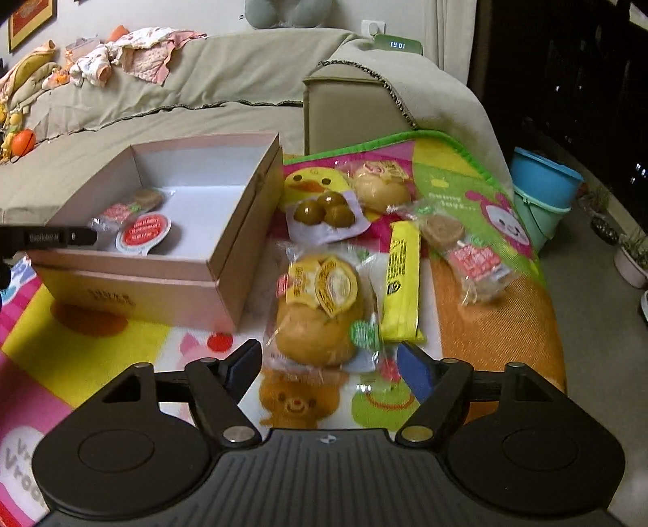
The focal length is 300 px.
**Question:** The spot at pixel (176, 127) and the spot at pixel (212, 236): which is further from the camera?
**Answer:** the spot at pixel (176, 127)

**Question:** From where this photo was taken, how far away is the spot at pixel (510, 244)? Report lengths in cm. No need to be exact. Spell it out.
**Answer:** twenty-eight centimetres

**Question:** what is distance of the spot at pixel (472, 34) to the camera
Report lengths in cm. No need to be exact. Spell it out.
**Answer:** forty-seven centimetres

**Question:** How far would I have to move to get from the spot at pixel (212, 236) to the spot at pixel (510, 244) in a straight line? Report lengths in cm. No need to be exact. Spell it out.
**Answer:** thirty-one centimetres

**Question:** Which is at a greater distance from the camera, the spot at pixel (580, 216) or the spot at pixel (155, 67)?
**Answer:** the spot at pixel (580, 216)

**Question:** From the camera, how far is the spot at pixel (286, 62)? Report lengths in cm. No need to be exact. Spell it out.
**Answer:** seventy-nine centimetres

